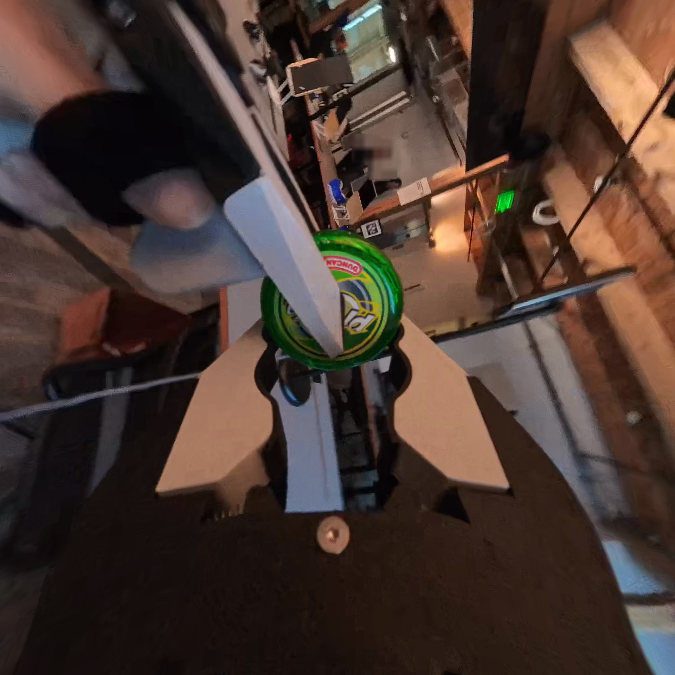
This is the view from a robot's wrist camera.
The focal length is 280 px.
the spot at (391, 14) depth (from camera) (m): 4.82
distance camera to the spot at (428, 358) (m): 0.10
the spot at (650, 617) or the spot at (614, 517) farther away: spot at (614, 517)
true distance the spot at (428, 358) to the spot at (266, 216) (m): 0.07
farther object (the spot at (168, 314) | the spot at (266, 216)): spot at (168, 314)
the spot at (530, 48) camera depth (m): 2.53
